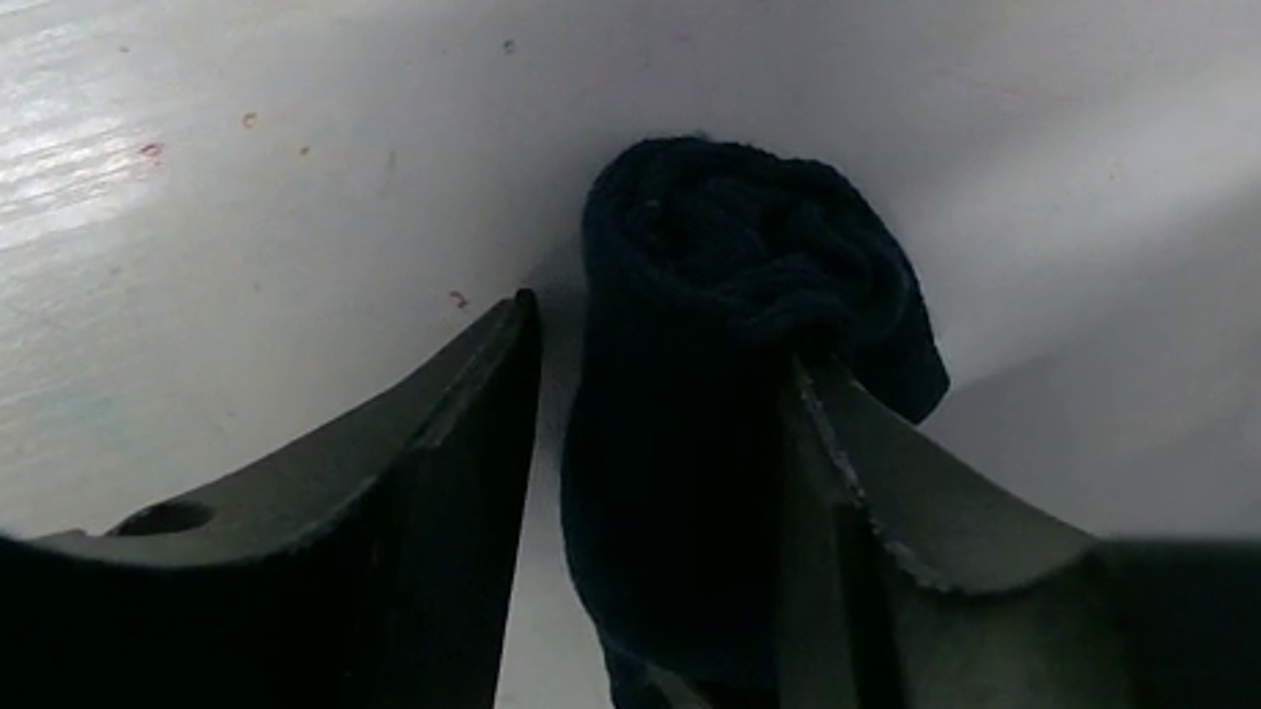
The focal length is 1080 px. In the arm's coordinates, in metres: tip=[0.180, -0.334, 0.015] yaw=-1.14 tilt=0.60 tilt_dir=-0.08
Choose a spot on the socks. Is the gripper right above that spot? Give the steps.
Socks: at (734, 328)
Going straight down, the gripper lands at: (645, 327)
Error right in the image ≈ 0.007 m
Error up in the image ≈ 0.008 m
Image right, in the arm's axes = (cos(yaw), sin(yaw)) = (cos(-1.14), sin(-1.14)) = (0.418, -0.909)
Image up, in the arm's axes = (-sin(yaw), cos(yaw)) = (0.909, 0.418)
Move = error right · image right + error up · image up = 0.007 · (0.418, -0.909) + 0.008 · (0.909, 0.418) = (0.010, -0.003) m
Goal = tip + move = (0.180, -0.334) + (0.010, -0.003) = (0.190, -0.337) m
Distance to move = √(0.010² + (-0.003)²) = 0.010 m
Lined up (within 0.02 m)? 0.010 < 0.02, so yes
